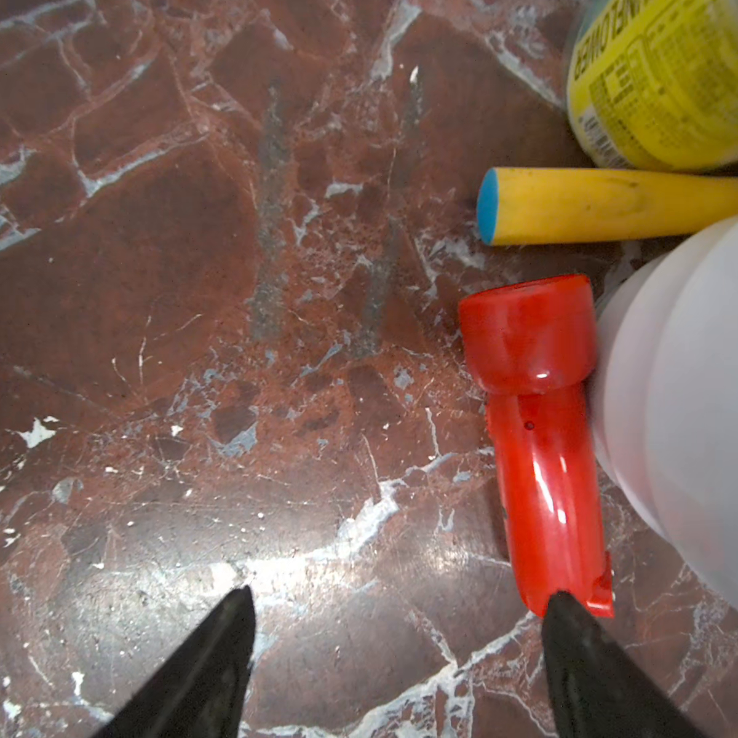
Where do I need to move, side to side and up and down, to be pointing at the red torch located at (x=540, y=446)?
right by 2.0 inches, up by 0.0 inches

gripper pushed 5 inches where it points... still short of the red torch located at (x=540, y=446)?
no

